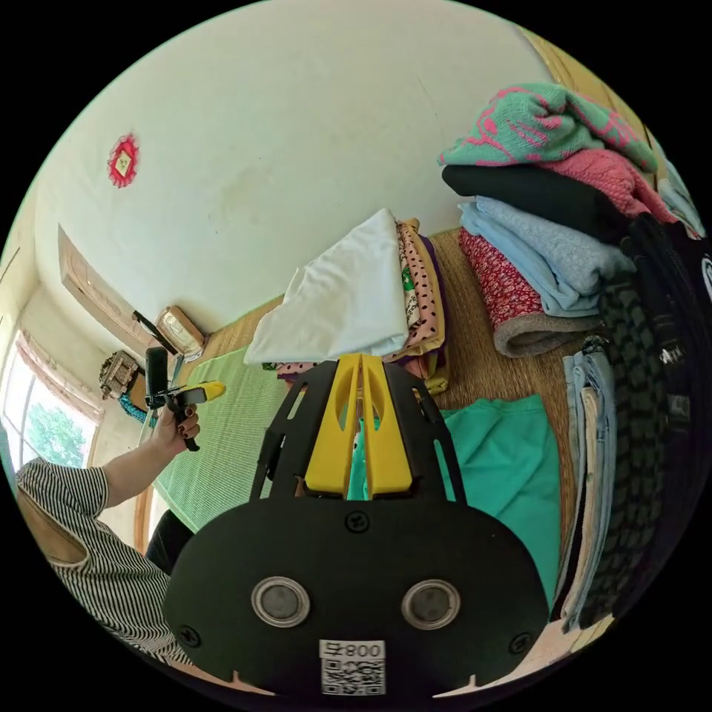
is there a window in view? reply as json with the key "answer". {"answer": "yes"}
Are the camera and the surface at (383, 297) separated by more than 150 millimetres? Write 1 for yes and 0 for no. 1
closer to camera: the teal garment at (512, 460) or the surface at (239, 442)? the teal garment at (512, 460)
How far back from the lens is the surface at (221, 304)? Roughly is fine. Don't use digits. one thousand eighteen millimetres
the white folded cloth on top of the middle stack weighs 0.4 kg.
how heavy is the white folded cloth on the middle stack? 0.4 kg
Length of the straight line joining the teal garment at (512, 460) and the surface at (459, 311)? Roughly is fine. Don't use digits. three hundred forty-five millimetres
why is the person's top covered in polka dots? it isn't, it has black and white stripes
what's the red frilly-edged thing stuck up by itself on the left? it's a small diamond-shaped decoration with a red border, hung on the wall.
